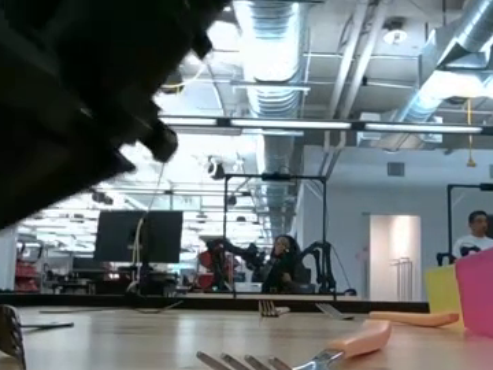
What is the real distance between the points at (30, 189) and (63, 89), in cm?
10.4
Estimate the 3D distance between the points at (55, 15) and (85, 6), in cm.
1.4
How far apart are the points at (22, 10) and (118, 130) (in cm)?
12.0
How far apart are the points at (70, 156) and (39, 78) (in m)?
0.10
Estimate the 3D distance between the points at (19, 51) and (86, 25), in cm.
6.7
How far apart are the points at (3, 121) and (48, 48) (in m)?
0.06
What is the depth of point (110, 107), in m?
0.21
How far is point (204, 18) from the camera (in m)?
0.20
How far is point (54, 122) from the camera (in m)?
0.18
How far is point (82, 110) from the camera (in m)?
0.24
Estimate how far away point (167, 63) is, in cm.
20.6
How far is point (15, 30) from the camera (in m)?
0.12
